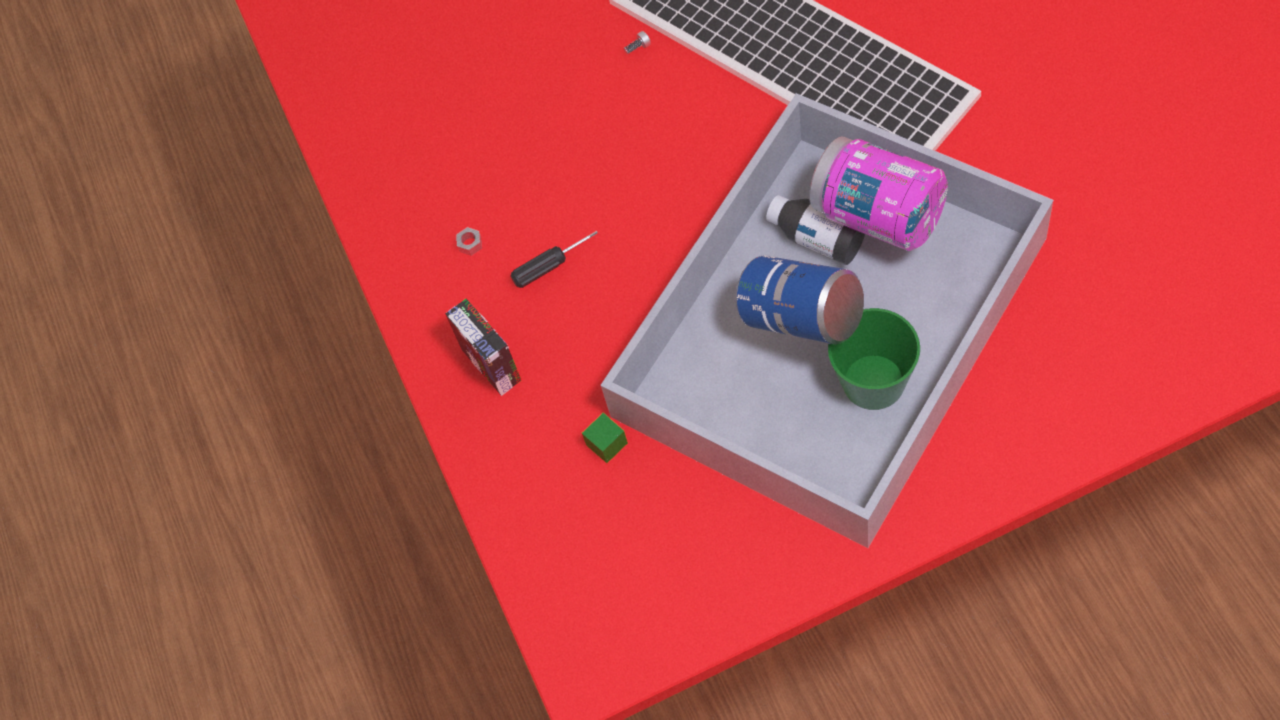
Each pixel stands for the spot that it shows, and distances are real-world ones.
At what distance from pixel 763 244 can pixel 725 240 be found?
1.87 inches

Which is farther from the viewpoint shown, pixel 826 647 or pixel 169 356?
pixel 169 356

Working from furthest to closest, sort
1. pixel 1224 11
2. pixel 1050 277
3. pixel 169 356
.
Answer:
pixel 169 356
pixel 1224 11
pixel 1050 277

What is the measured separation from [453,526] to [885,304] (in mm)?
978

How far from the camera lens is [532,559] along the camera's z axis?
5.486 ft

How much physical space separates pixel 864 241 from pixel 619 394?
1.096 ft

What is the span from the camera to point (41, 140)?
9.674 feet

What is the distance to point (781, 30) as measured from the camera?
191.8 centimetres

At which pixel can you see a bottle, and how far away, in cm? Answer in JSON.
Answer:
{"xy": [814, 229], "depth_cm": 175.5}

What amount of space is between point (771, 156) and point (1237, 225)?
0.494 meters

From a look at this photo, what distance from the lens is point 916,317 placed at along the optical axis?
1742 millimetres

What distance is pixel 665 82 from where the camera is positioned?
1.925m

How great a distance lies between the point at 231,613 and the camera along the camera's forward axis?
8.162ft

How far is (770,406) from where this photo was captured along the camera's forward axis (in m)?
1.715

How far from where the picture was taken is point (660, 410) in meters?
1.648

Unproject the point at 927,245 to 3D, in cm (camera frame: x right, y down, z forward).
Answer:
(30.7, -12.2, 178.0)

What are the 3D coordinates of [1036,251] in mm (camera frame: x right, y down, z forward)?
(416, -114, 1750)

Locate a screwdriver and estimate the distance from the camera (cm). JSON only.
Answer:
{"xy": [541, 264], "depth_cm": 180.6}

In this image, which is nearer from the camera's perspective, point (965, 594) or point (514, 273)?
point (514, 273)
